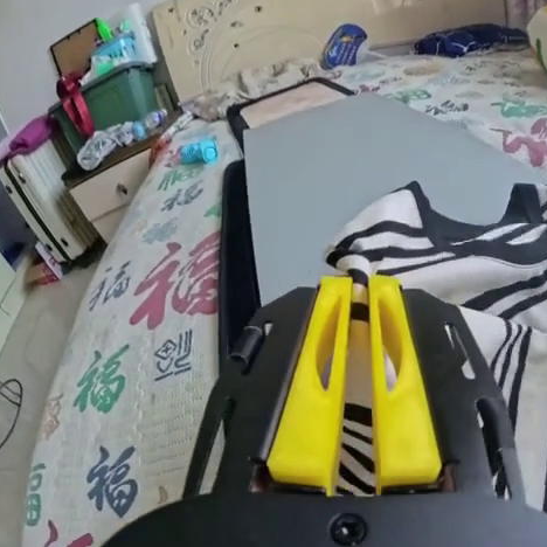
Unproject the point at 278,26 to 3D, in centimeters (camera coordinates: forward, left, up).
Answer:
(202.7, 6.3, 178.7)

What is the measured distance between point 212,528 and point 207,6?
2.783m

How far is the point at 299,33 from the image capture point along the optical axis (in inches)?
80.65

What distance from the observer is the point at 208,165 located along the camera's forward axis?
125.4 centimetres

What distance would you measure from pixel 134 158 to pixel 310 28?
1.532m

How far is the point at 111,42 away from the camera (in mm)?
1857

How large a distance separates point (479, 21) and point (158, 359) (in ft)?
10.503

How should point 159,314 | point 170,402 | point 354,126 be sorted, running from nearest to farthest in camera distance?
point 170,402, point 159,314, point 354,126

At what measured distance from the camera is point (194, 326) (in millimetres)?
592

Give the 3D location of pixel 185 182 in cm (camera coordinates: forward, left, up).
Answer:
(119.7, 33.6, 32.8)

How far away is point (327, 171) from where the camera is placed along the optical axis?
0.843 meters

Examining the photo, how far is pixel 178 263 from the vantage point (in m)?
0.788

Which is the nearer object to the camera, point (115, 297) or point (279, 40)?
point (115, 297)

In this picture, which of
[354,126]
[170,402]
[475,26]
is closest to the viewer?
[170,402]

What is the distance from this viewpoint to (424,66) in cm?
153.3

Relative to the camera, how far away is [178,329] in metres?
0.607

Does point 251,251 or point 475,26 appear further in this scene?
point 475,26

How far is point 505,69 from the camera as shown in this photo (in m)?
1.238

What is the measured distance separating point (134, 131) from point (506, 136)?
2060 mm

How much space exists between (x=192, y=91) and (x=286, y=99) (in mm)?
1039

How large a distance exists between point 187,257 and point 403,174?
549 millimetres

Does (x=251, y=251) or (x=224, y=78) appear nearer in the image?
(x=251, y=251)

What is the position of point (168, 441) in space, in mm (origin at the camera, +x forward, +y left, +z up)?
(435, 160, -234)
